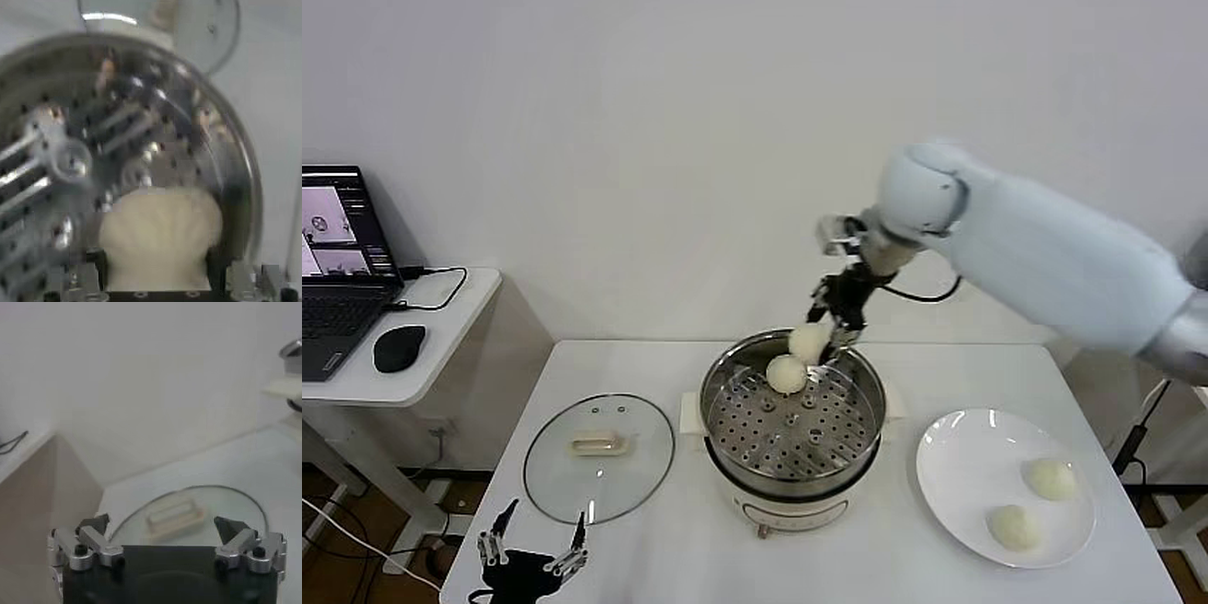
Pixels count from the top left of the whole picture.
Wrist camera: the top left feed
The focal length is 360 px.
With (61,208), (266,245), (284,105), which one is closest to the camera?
(61,208)

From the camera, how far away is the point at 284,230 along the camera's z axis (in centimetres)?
58.5

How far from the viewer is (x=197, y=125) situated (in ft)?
1.261

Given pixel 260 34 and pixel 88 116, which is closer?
pixel 88 116

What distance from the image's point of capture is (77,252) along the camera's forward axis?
35.1 centimetres

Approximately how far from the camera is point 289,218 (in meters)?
0.591

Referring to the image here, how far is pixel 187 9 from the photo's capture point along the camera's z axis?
62.7 cm

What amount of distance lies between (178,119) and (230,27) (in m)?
0.324

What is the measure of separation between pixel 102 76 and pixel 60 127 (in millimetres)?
69

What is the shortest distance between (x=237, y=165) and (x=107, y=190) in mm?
134

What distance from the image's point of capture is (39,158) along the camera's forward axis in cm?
36.5

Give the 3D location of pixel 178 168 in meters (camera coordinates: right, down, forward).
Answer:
(0.030, 0.020, 0.388)

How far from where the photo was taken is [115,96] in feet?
1.269

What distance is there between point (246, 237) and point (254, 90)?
363 mm

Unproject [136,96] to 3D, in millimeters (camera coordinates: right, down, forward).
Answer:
(-16, -57, 390)

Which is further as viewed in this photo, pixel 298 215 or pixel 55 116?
pixel 298 215

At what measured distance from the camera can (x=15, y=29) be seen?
0.558 m

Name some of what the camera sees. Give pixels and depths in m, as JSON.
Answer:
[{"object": "steamer tray", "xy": [8, 174], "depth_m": 0.354}]
